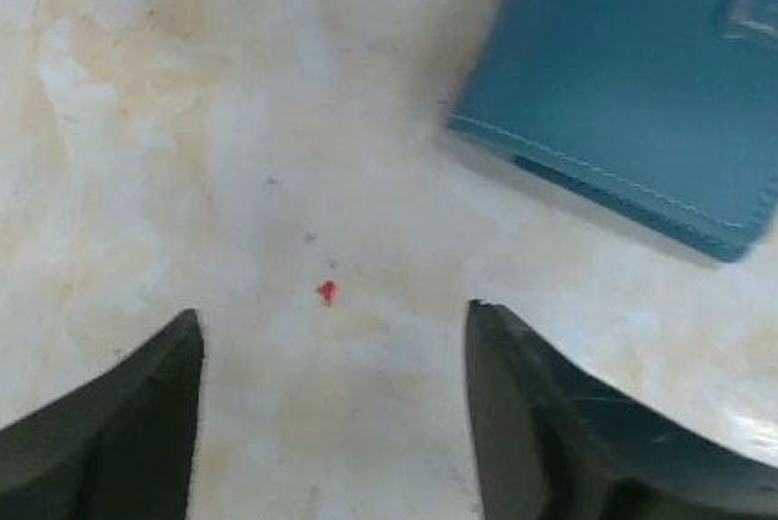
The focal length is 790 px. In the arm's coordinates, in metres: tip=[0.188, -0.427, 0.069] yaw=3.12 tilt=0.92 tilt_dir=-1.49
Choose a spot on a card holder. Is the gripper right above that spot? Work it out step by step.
Card holder: pixel (689, 22)
Spot straight below the gripper: (375, 307)
Gap right in the picture ≈ 0.073 m
Gap up in the picture ≈ 0.065 m
Picture right, in the arm's axes = (cos(yaw), sin(yaw)) = (cos(3.12), sin(3.12)) = (-1.000, 0.022)
Picture up, in the arm's axes = (-sin(yaw), cos(yaw)) = (-0.022, -1.000)
Move = gap right × picture right + gap up × picture up = 0.073 × (-1.000, 0.022) + 0.065 × (-0.022, -1.000) = (-0.074, -0.063) m
New position = tip + move = (0.188, -0.427) + (-0.074, -0.063) = (0.114, -0.490) m
Length of the move = √((-0.074)² + (-0.063)²) = 0.097 m
Lined up (within 0.02 m)? 0.097 ≥ 0.02, so no
